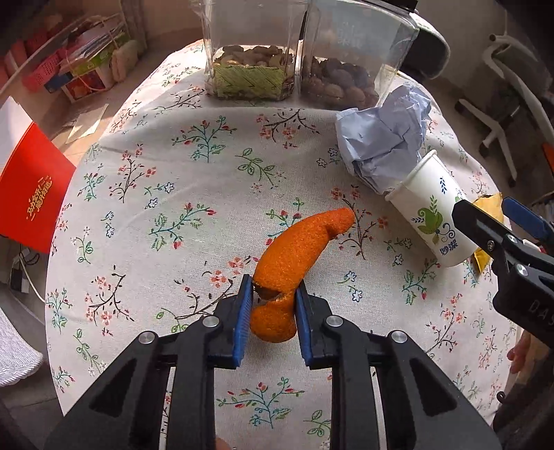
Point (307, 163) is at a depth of 17 centimeters.
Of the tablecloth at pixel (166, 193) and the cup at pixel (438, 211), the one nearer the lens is the cup.
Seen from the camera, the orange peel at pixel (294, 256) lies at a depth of 10 centimeters.
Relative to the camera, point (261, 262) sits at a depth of 11 centimeters.
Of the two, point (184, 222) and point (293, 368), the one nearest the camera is point (293, 368).
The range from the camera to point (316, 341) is 7 centimeters.
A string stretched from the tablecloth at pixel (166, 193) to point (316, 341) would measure 15 centimeters.
